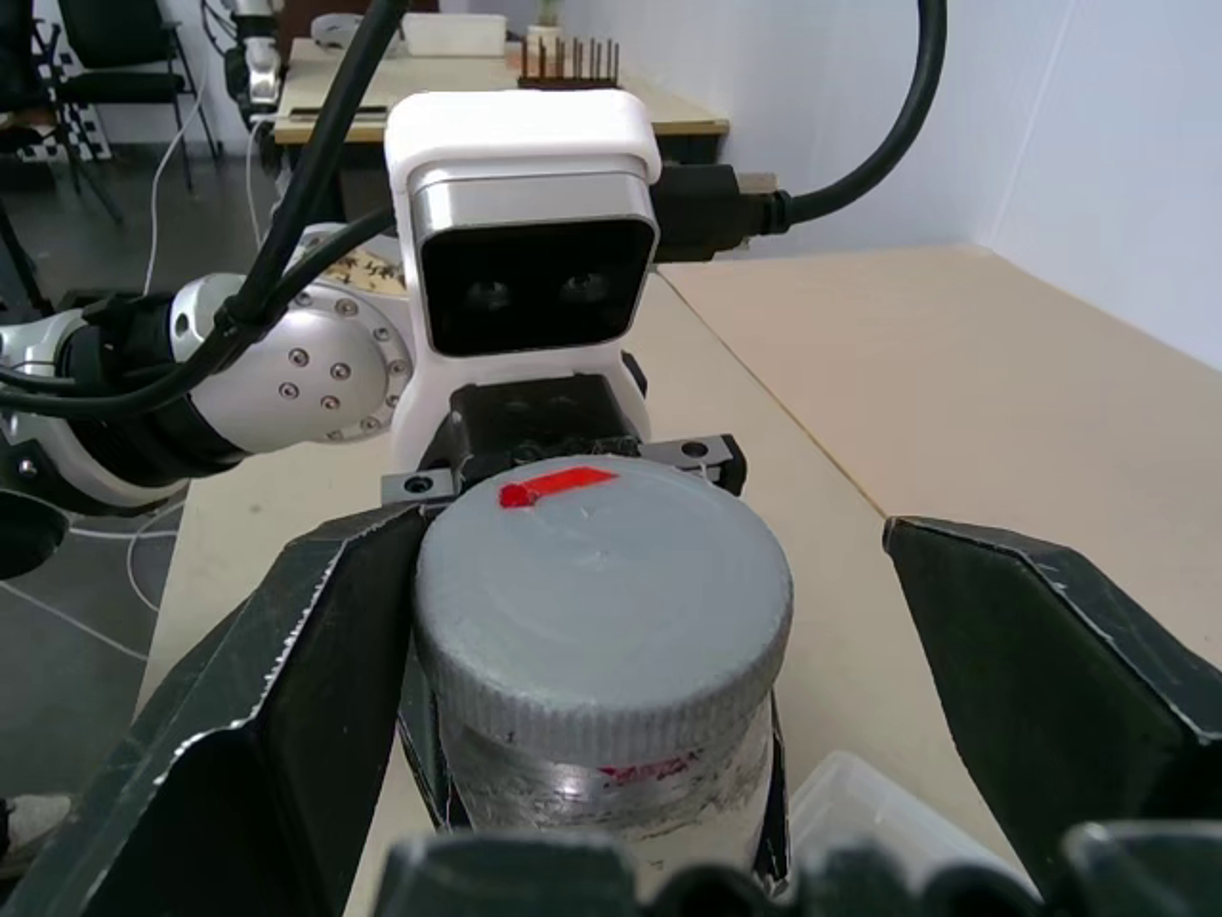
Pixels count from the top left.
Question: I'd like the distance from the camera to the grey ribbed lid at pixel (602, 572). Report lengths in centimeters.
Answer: 9.2 cm

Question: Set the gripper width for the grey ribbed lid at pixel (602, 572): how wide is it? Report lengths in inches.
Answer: 1.7 in

